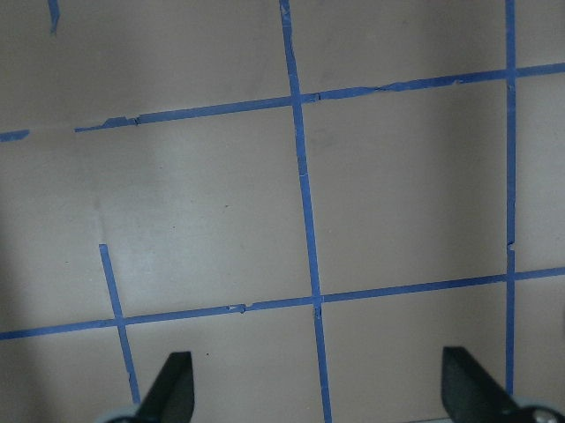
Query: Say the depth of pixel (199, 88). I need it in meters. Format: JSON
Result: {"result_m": 0.453}
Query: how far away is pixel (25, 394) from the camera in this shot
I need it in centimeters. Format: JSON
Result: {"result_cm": 53.4}
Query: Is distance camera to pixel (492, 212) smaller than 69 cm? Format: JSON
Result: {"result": true}
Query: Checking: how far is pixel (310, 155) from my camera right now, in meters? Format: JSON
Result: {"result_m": 0.470}
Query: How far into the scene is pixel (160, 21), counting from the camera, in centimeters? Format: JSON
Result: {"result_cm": 43.8}
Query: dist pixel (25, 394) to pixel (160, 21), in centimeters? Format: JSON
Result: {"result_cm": 49.9}
